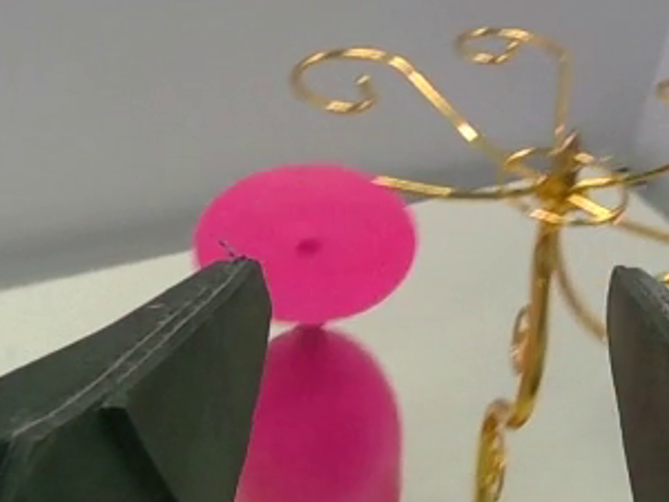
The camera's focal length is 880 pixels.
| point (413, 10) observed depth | 812 mm |
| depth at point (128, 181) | 803 mm |
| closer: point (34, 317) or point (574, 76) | point (34, 317) |
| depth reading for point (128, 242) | 839 mm |
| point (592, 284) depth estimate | 844 mm |
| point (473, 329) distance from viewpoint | 777 mm |
